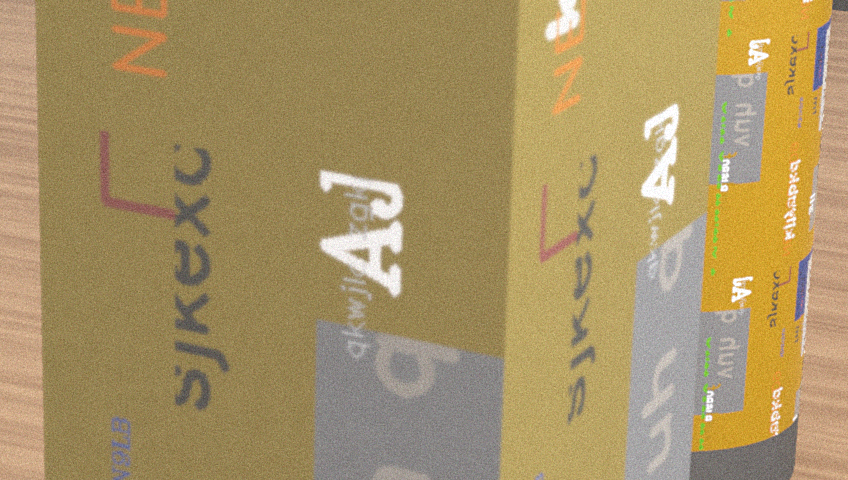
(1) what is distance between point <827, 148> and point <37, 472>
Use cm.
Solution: 35.5 cm
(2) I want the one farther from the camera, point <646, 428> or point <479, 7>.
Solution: point <646, 428>
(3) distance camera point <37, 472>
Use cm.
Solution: 61.3 cm
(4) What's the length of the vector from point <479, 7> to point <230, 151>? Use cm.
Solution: 4.3 cm
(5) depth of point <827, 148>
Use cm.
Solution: 87.8 cm
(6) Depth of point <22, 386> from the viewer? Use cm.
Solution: 66.2 cm
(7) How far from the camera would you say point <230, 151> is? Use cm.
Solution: 35.1 cm
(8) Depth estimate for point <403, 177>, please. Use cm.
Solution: 33.9 cm
